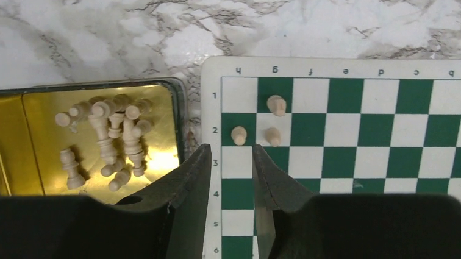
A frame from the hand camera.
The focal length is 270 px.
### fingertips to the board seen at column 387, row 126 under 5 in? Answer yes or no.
no

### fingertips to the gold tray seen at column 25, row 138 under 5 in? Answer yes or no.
no

